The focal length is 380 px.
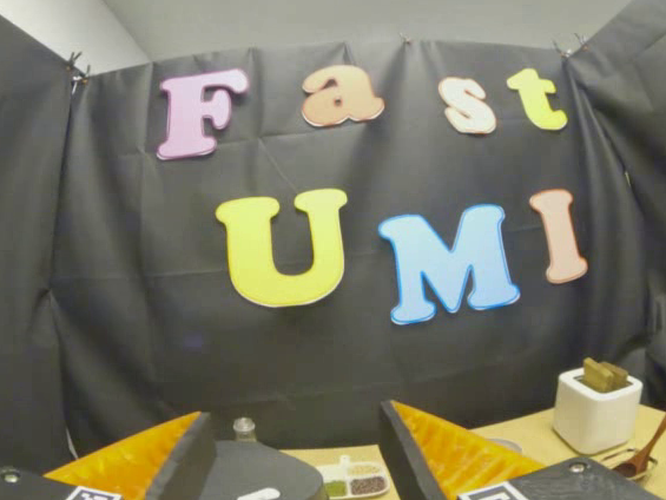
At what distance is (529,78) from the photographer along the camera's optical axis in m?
1.159

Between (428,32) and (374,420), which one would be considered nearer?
(374,420)

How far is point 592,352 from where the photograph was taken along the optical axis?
3.124 feet

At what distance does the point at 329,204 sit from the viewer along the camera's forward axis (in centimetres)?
101.0

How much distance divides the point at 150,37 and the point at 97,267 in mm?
2840

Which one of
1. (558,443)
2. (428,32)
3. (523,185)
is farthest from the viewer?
(428,32)

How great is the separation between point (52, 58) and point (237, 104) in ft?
2.663

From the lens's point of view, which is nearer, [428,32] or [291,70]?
[291,70]

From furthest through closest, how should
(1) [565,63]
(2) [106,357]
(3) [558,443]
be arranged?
(1) [565,63], (2) [106,357], (3) [558,443]

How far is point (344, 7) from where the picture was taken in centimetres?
235.3

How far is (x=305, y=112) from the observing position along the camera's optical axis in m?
1.094

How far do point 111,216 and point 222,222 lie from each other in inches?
14.20

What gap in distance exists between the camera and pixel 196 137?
1.062 meters

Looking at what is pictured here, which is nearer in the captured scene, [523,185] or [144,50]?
[523,185]

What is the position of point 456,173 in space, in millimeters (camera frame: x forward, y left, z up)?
(1056, -372, 250)

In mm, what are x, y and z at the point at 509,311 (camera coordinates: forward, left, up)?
(973, -503, -203)

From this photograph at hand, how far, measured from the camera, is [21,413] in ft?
2.081

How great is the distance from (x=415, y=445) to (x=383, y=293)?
0.878 meters

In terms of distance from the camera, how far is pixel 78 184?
3.227ft

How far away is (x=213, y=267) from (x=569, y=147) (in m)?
1.254

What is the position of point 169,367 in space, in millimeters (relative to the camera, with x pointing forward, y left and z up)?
(915, 438, -373)

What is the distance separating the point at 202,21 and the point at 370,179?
261.1 centimetres

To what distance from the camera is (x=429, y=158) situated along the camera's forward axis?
3.493 ft
